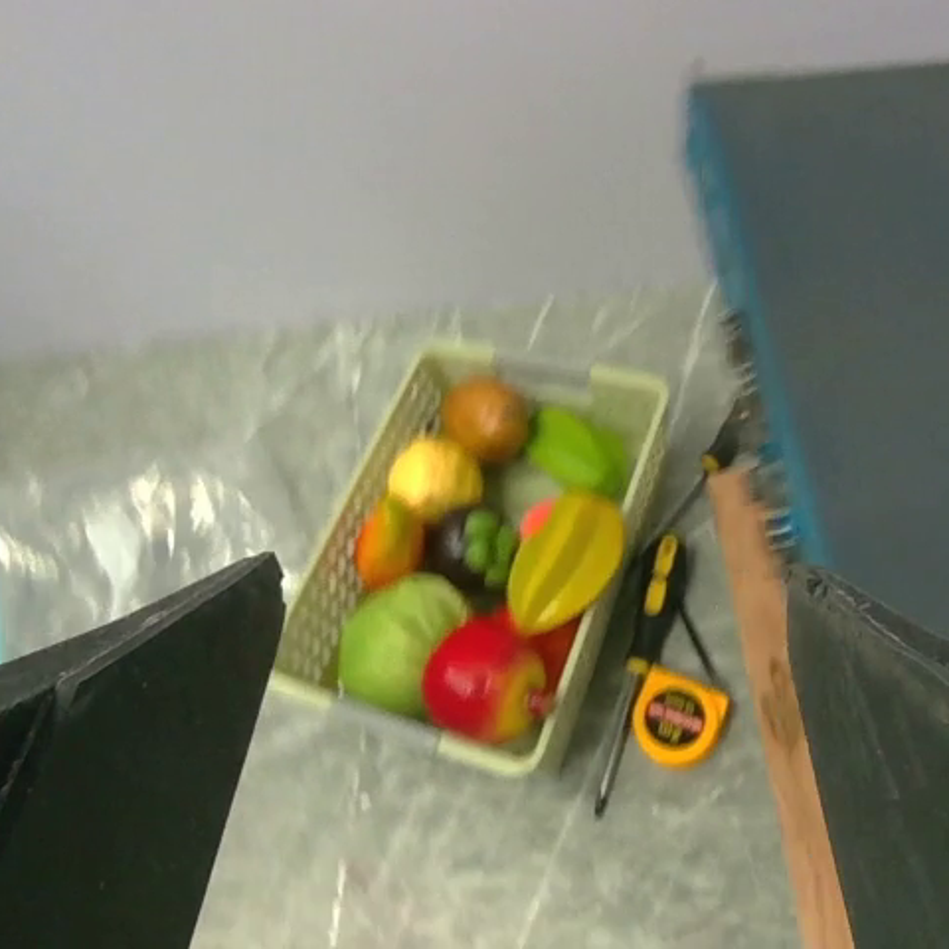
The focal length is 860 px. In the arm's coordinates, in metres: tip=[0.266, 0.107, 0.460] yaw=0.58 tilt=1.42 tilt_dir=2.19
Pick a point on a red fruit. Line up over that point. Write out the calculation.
Red fruit: at (483, 677)
Spot straight below the gripper: (707, 873)
Gap right in the picture ≈ -0.114 m
Gap up in the picture ≈ 0.095 m
Picture right, in the arm's axes = (cos(yaw), sin(yaw)) = (cos(0.58), sin(0.58)) = (0.836, 0.548)
Picture up, in the arm's axes = (-sin(yaw), cos(yaw)) = (-0.548, 0.836)
Move = gap right · picture right + gap up · picture up = -0.114 · (0.836, 0.548) + 0.095 · (-0.548, 0.836) = (-0.147, 0.017) m
New position = tip + move = (0.266, 0.107) + (-0.147, 0.017) = (0.119, 0.124) m
Length of the move = √((-0.147)² + 0.017²) = 0.148 m
Lined up to begin with (within 0.02 m)? 0.148 ≥ 0.02, so no
